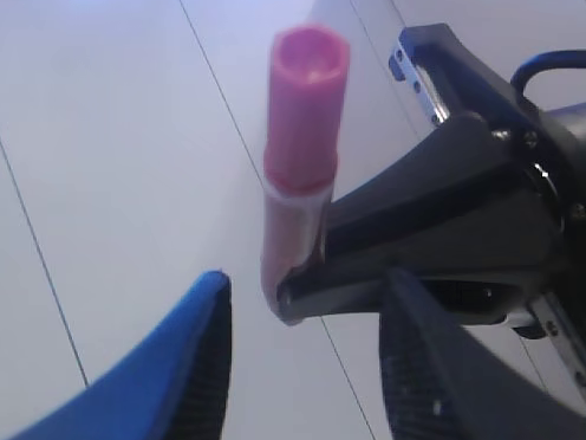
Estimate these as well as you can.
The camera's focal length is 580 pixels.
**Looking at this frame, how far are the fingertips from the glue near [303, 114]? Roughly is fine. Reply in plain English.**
Around 53 mm to the glue near [303, 114].

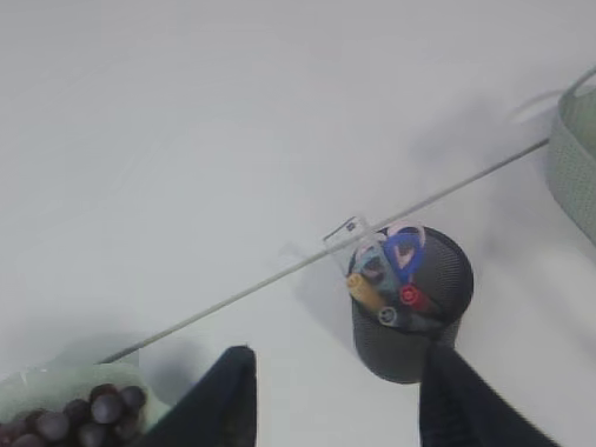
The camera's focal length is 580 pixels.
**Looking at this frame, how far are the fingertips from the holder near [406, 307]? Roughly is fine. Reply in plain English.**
Around 254 mm to the holder near [406, 307].

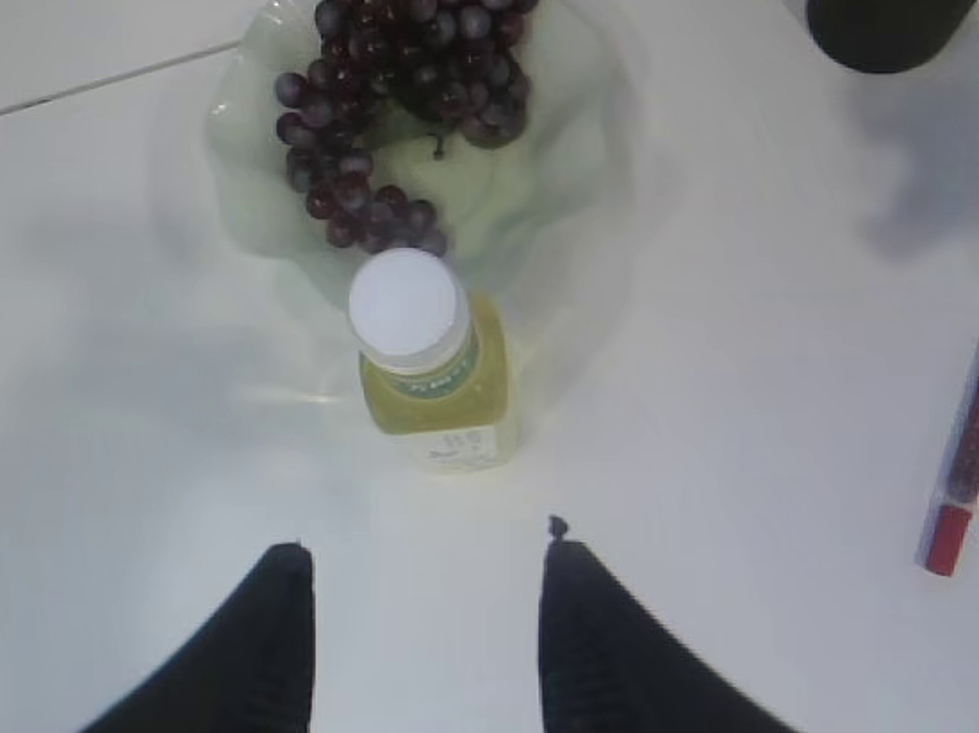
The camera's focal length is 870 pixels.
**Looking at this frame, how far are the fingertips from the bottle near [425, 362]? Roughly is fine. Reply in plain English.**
Around 179 mm to the bottle near [425, 362].

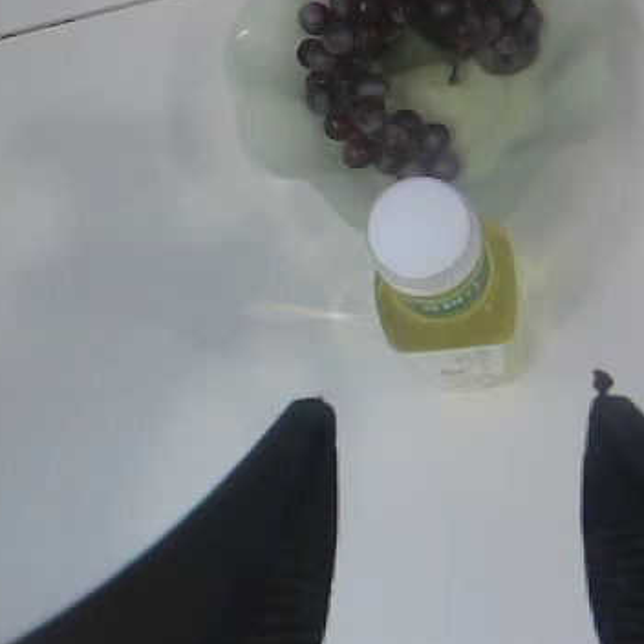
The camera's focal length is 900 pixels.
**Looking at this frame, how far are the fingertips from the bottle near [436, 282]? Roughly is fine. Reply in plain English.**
Around 199 mm to the bottle near [436, 282].

